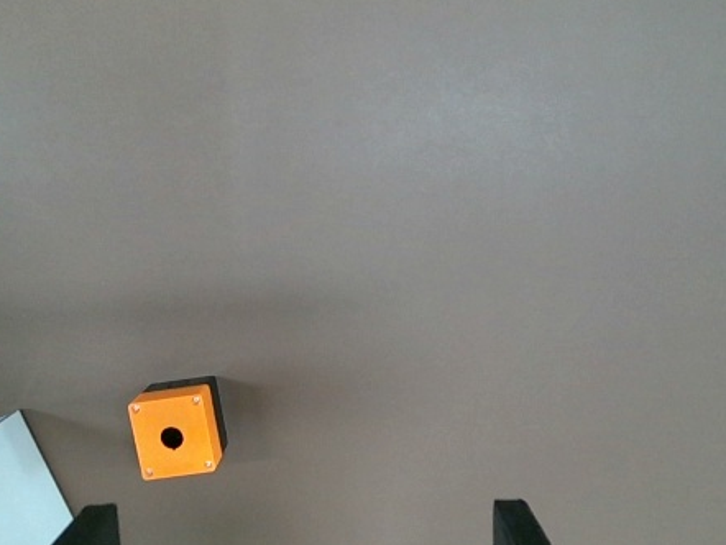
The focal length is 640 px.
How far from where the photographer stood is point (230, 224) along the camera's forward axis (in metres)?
0.631

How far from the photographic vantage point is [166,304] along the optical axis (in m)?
0.641

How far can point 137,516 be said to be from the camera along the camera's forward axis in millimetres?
672

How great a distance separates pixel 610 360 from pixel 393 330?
22.4 centimetres

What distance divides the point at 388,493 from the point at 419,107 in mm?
398

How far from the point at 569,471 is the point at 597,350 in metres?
0.134

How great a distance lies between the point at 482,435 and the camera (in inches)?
26.09

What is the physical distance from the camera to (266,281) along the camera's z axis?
0.639 meters

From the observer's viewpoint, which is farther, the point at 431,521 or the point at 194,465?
the point at 431,521

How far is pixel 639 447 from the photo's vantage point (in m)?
0.666

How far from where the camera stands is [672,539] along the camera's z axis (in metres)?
0.681

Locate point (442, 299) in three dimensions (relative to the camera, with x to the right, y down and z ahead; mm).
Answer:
(80, 28, 643)

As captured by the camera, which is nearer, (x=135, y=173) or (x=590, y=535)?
(x=135, y=173)

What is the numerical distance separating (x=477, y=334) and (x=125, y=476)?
40.0 centimetres

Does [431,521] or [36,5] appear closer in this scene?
[36,5]

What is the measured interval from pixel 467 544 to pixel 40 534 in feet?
1.425

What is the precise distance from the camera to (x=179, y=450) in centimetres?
59.7

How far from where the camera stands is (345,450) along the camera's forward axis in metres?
0.664

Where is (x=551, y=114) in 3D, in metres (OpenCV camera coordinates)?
(0.181, -0.153, 0.618)

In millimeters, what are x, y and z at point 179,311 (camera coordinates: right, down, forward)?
(-186, 39, 642)

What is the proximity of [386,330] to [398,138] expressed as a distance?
191mm
